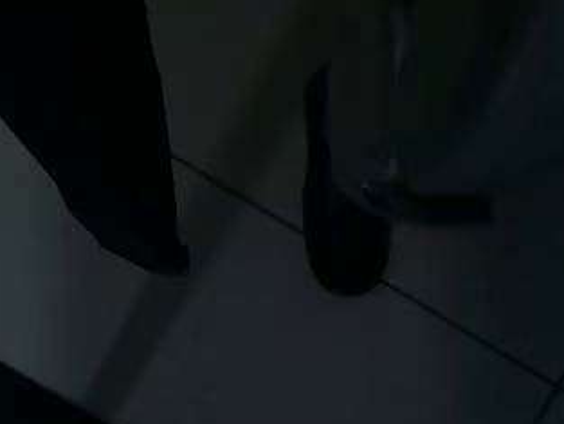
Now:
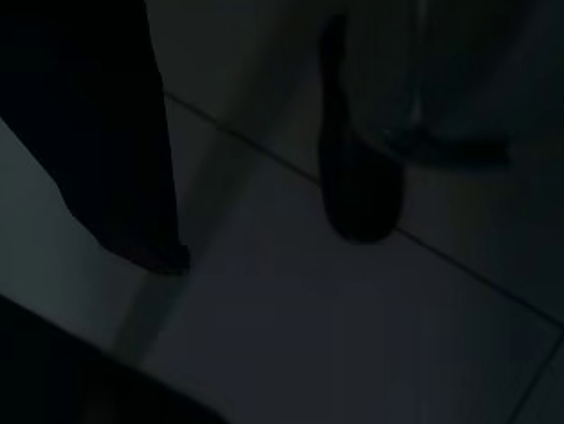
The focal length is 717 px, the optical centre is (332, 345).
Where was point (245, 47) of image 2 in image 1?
[230, 98]
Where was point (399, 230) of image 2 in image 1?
[384, 282]
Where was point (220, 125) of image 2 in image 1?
[203, 174]
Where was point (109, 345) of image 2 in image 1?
[81, 398]
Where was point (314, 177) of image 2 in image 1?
[298, 228]
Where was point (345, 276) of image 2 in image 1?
[328, 330]
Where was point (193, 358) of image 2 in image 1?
[169, 413]
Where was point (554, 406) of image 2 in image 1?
out of view
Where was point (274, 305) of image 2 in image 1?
[255, 359]
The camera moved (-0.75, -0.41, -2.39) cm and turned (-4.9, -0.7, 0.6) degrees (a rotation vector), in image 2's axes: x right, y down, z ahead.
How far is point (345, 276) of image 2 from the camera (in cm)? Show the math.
Same point in image 1: (328, 330)
Lens distortion: small
Corrected for the turn = (328, 330) rotated by (4.9, 0.7, -0.6) degrees = (336, 268)
Parallax in x = 336 - 345 = -9 px, too small to triangulate
Depth ~ 64.0 cm
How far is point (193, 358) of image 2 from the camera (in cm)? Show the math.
Same point in image 1: (169, 413)
Lens distortion: small
Corrected for the turn = (169, 413) rotated by (4.9, 0.7, -0.6) degrees = (179, 353)
Parallax in x = 179 - 193 = -14 px
Pixels from centre = 179 - 332 = -153 px
Depth = (focal length * move right - pixels from centre * move ahead) / parallax = (717 * (-0.75) - (-153) * (-2.39)) / (-14) = (-537.75 - 365.67) / (-14) = -903.42 / (-14) = 64.5 cm
